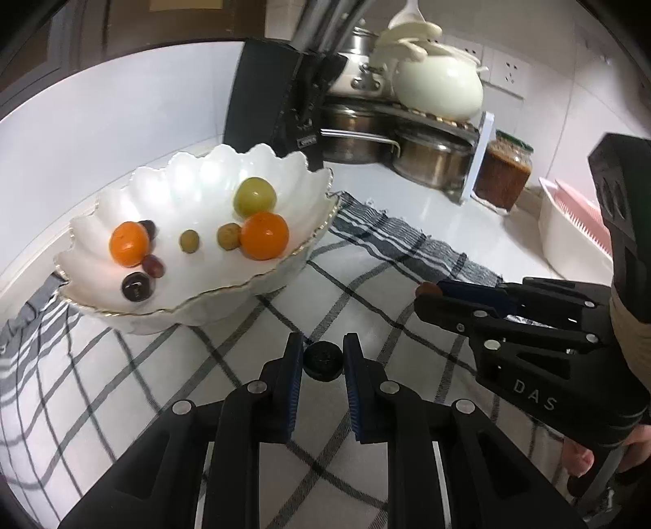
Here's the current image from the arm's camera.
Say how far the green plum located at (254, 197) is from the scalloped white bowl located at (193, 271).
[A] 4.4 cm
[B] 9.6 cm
B
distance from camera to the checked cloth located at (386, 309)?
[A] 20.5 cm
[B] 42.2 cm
A
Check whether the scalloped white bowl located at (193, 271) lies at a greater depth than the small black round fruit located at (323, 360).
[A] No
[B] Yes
B
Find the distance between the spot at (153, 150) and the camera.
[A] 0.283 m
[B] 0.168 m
A
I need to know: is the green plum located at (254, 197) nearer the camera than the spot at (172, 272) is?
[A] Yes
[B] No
B
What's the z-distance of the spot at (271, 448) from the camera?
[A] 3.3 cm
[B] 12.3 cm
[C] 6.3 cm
B
